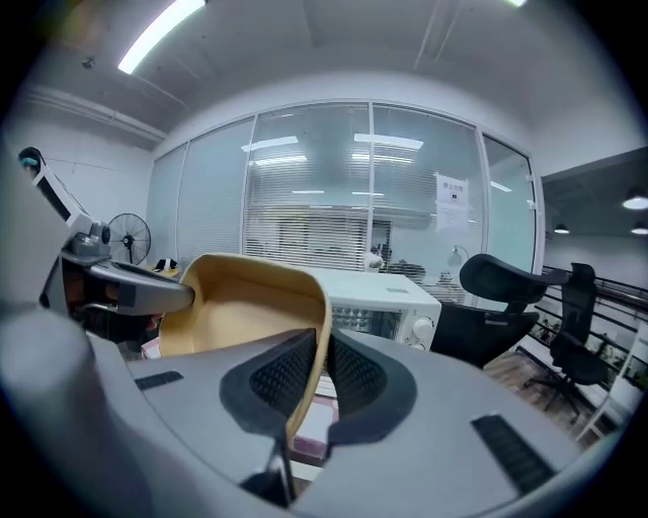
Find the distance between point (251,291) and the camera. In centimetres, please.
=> 14.7 cm
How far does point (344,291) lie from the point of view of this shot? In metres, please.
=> 0.314 m
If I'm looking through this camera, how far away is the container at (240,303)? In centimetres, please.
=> 14.4 cm
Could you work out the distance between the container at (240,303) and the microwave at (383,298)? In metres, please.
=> 0.241 m
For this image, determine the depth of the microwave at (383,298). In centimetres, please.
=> 27.5 cm
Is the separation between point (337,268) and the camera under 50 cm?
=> No
